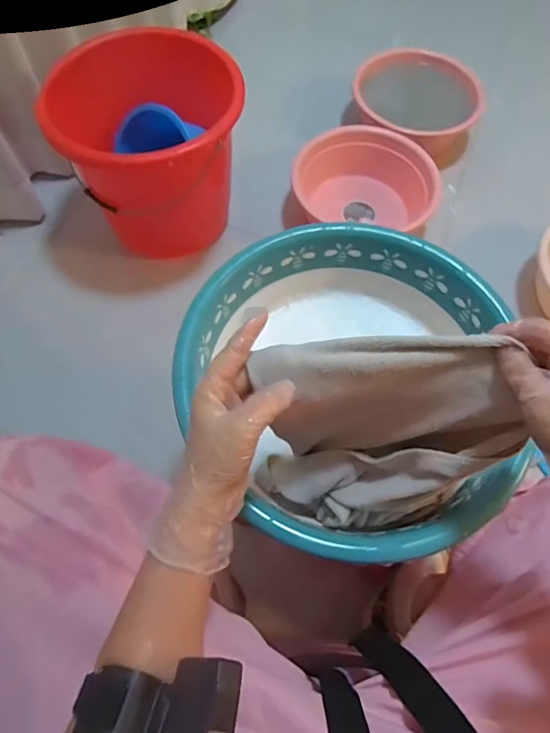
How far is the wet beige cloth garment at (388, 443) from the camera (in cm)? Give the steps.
Edge pixels: (270, 428), (526, 429)
Actual size: about 22.4 cm
Size in pixels = sqrt((526 - 270)^2 + (429 - 428)^2) = 256 px
Focal length: about 470 px
Depth = focal length * actual size / size in pixels = 470 * 22.4 / 256 = 41.1 cm
